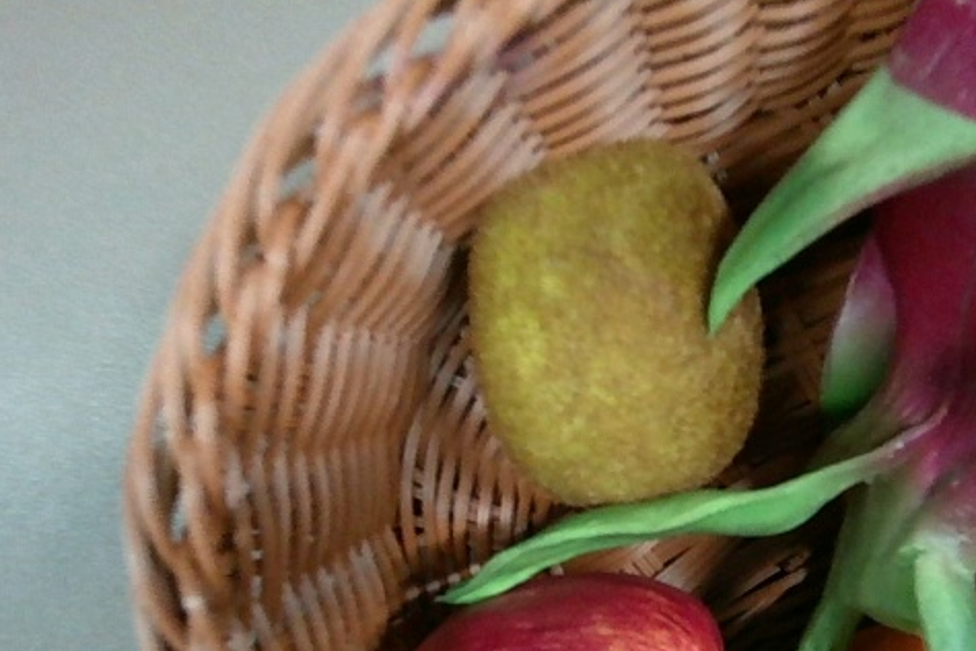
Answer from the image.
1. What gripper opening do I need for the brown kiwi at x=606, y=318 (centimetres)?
about 4.3 centimetres
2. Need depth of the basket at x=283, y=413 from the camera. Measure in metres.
about 0.135 metres
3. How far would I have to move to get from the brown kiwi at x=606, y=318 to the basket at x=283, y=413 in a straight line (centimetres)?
about 5.7 centimetres
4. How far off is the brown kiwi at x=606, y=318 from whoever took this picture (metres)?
about 0.135 metres
